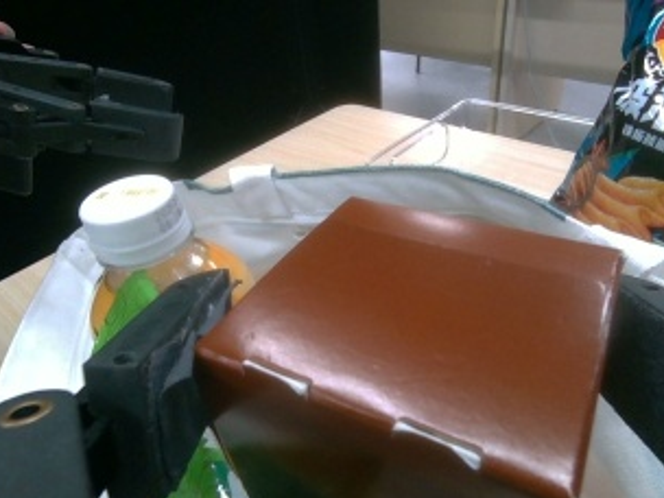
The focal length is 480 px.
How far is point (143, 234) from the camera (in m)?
0.145
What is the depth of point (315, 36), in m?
1.418
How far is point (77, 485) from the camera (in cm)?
4.7
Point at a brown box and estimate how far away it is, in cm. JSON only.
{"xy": [400, 361], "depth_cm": 5.4}
